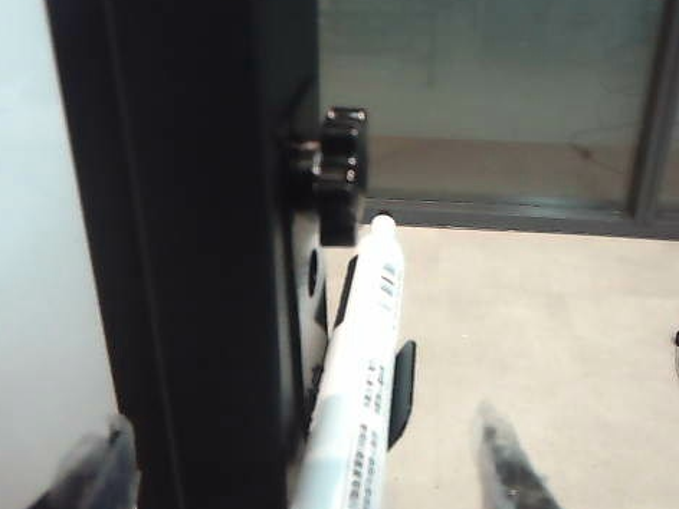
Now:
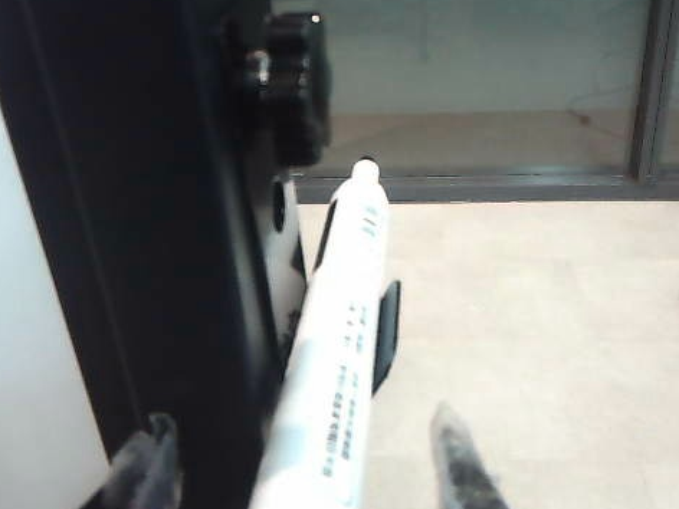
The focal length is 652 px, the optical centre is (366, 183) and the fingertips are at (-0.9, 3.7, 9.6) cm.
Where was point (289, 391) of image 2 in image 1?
[314, 448]
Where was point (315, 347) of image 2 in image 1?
[338, 404]
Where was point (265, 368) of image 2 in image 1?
[292, 423]
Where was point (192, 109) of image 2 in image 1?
[255, 198]
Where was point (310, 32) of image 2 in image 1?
[358, 132]
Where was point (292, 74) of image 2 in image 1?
[342, 170]
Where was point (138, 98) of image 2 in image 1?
[210, 185]
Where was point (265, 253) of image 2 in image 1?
[300, 318]
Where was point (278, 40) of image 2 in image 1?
[331, 139]
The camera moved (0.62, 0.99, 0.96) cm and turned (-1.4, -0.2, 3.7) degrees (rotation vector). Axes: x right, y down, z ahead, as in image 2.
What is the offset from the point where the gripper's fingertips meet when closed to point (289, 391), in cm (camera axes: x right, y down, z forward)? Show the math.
In image 1: (314, 448)
Lens distortion: small
Corrected for the turn = (314, 448) rotated by (1.4, 0.2, -3.7) degrees = (333, 432)
Shift in x = 333 - 289 = 44 px
Pixels from centre = 333 - 366 = -33 px
Depth = (focal length · move right - pixels from centre · move ahead) / shift = (652 · 0.62 - (-33) · 0.96) / 44 = (404.24 - (-31.68)) / 44 = 435.92 / 44 = 9.9 cm
Right of the camera = (x - centre x) · depth / focal length = (289 - 366) · 9.9 / 652 = -1.2 cm
Down from the camera = (y - centre y) · depth / focal length = (391 - 183) · 9.9 / 652 = 3.2 cm
Offset = (right, down, depth) - fingertips = (-1.2, 3.2, 9.9) - (-0.9, 3.7, 9.6) = (-0.3, -0.5, 0.3) cm
Between the fingers? maybe
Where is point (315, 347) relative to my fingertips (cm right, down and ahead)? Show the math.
In image 1: (338, 404)
Lens distortion: small
Corrected for the turn = (338, 404) rotated by (1.4, 0.2, -3.7) degrees = (354, 388)
Shift in y = 388 - 347 = 41 px
Pixels from centre = 388 - 183 = 205 px
Depth = (focal length · move down - pixels from centre · move ahead) / shift = (652 · 0.99 - 205 · 0.96) / 41 = (645.48 - 196.8) / 41 = 448.68 / 41 = 10.9 cm
Right of the camera = (x - centre x) · depth / focal length = (315 - 366) · 10.9 / 652 = -0.9 cm
Down from the camera = (y - centre y) · depth / focal length = (347 - 183) · 10.9 / 652 = 2.7 cm
Offset = (right, down, depth) - fingertips = (-0.9, 2.7, 10.9) - (-0.9, 3.7, 9.6) = (0.0, -1.0, 1.3) cm
Between the fingers? no
